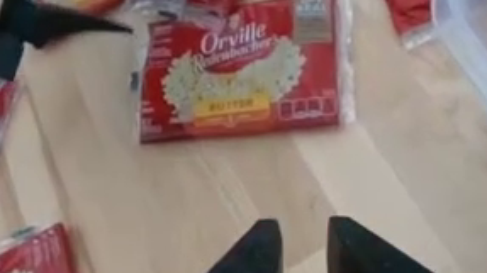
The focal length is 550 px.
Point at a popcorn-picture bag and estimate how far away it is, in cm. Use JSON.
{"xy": [253, 77], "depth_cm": 40.5}
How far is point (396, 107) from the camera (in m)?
0.368
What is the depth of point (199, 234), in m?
0.399
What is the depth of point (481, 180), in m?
0.334
